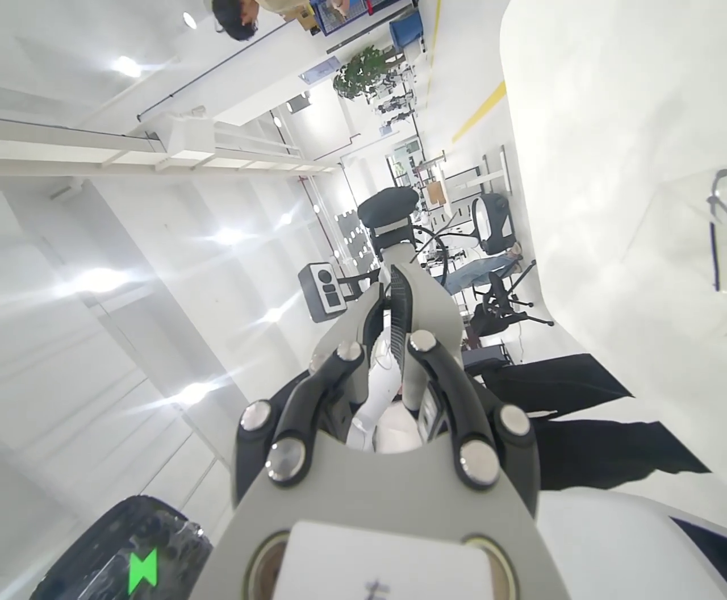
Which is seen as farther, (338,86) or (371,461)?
(338,86)

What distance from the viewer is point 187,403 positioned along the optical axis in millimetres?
4181

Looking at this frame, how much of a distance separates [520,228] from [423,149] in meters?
4.46

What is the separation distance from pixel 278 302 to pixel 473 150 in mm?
4928

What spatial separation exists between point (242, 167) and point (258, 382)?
476.8 centimetres

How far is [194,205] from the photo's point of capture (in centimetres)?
501.7

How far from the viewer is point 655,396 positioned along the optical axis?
31.4 cm

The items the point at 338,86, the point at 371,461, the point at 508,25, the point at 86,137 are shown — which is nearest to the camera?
the point at 371,461

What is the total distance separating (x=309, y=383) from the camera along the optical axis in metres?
0.08

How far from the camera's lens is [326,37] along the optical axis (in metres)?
4.24

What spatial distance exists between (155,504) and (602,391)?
44.24 inches

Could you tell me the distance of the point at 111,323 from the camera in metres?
3.95

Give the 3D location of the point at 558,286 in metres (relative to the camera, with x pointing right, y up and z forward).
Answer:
(0.340, -0.012, 0.495)

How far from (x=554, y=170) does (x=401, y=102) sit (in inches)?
271.85

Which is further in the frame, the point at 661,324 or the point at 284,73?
the point at 284,73

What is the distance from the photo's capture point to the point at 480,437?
0.204 feet

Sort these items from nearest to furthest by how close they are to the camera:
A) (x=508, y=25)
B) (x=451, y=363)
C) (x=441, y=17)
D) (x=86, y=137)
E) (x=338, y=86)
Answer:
(x=451, y=363)
(x=508, y=25)
(x=441, y=17)
(x=86, y=137)
(x=338, y=86)

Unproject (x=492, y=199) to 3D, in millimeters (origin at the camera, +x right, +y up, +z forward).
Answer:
(1203, 906, 2824)

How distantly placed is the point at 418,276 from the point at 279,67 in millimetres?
5997

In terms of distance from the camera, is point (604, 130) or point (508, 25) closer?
point (604, 130)

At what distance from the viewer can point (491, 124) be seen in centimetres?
259.3

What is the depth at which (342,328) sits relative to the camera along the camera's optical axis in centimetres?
10.0

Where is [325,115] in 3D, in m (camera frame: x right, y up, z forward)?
(-1.547, 4.290, 6.534)
